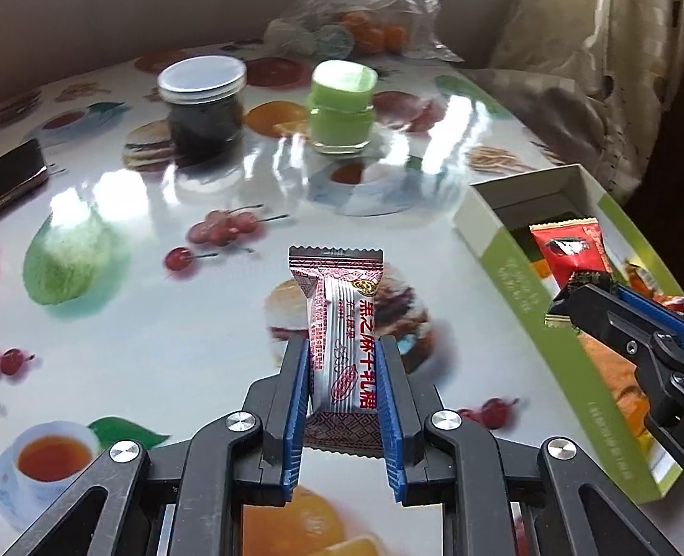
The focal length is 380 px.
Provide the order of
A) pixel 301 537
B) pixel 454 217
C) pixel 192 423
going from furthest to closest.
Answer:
pixel 454 217 → pixel 192 423 → pixel 301 537

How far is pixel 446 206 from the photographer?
0.283m

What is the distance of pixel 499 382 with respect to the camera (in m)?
0.205

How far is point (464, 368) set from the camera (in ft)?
0.682

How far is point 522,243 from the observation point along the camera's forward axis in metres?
0.266

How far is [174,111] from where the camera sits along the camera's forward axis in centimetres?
25.6

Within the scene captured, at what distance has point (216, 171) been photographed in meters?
0.272

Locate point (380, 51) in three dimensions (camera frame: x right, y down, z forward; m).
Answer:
(0.051, -0.292, 0.433)

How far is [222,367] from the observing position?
0.622 feet

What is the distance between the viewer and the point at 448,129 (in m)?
0.350

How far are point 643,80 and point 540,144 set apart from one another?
37.5 centimetres

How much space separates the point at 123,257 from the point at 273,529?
0.183 m

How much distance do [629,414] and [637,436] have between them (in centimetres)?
1.6

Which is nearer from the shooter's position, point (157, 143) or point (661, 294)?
point (661, 294)

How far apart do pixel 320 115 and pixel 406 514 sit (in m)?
0.270

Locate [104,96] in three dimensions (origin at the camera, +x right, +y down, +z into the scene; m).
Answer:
(-0.262, -0.195, 0.324)

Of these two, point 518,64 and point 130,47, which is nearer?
point 130,47
